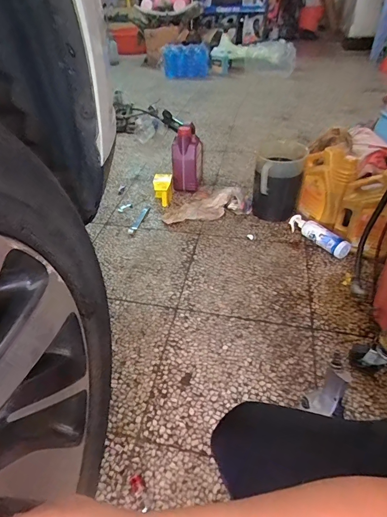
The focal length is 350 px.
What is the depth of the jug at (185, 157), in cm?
154.4
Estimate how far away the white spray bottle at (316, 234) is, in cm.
128.0
